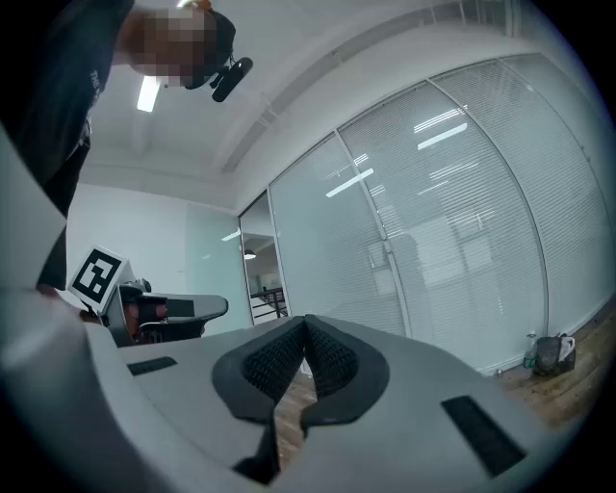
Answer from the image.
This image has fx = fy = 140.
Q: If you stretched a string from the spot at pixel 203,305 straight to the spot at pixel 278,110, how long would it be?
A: 2814 mm
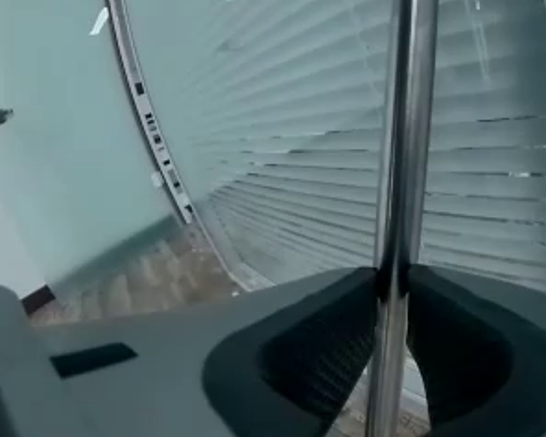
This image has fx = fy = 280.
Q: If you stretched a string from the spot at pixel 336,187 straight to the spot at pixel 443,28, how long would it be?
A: 234 mm
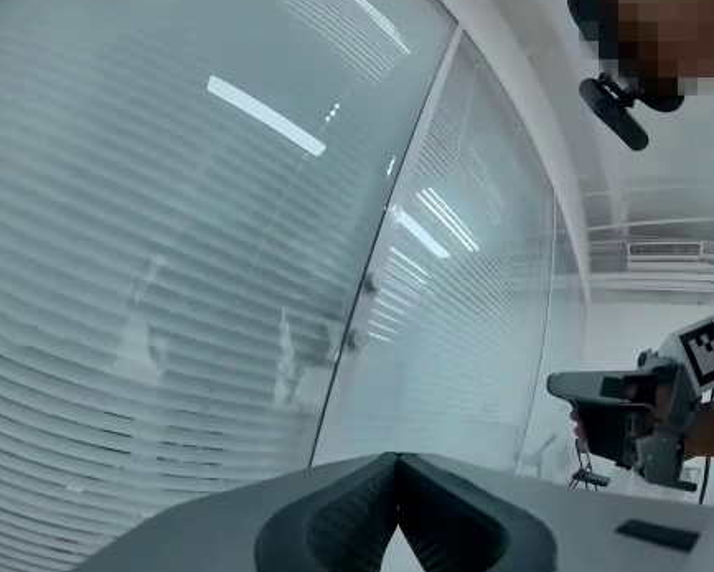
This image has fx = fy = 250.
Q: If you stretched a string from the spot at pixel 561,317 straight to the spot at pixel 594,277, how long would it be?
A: 2212 mm
